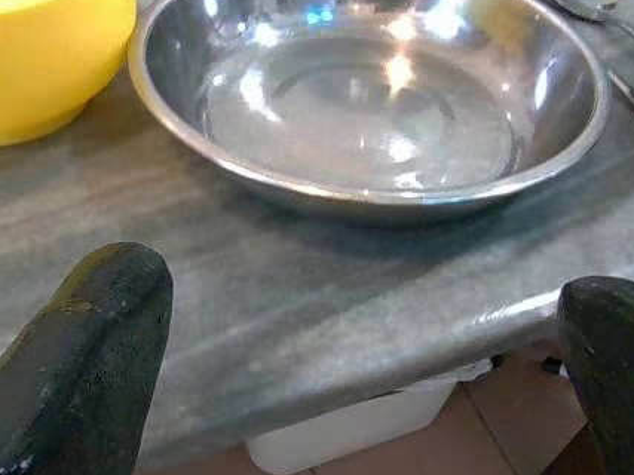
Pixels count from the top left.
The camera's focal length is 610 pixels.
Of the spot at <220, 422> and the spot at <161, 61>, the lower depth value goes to the spot at <220, 422>.
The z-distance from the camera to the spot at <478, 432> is 0.884 metres.
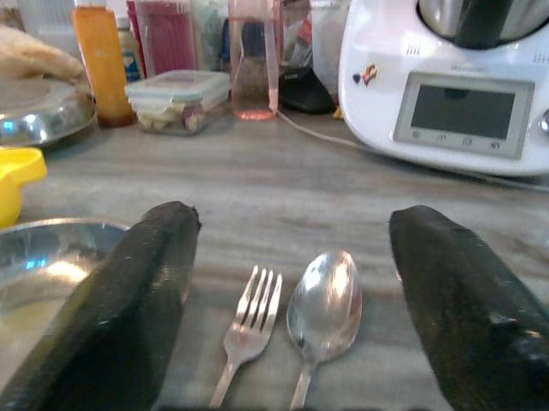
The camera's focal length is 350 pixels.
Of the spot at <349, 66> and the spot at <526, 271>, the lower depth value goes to the spot at <526, 271>.
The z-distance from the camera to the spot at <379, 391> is 0.168 metres.
